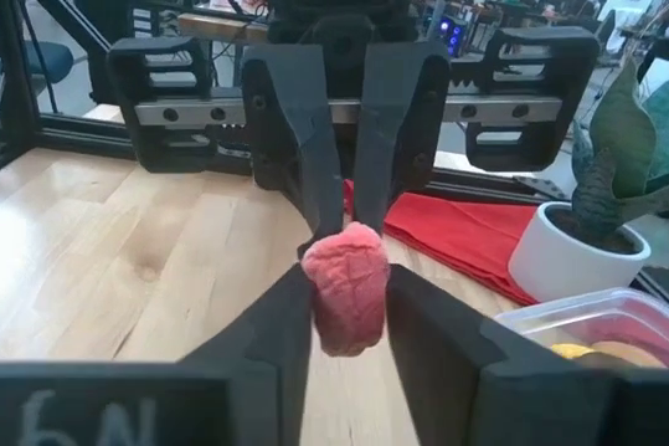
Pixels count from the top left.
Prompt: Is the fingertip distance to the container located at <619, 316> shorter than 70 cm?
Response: yes

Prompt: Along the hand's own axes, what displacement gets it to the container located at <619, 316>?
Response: 24.0 cm to the right, then 12.7 cm down, then 17.3 cm forward

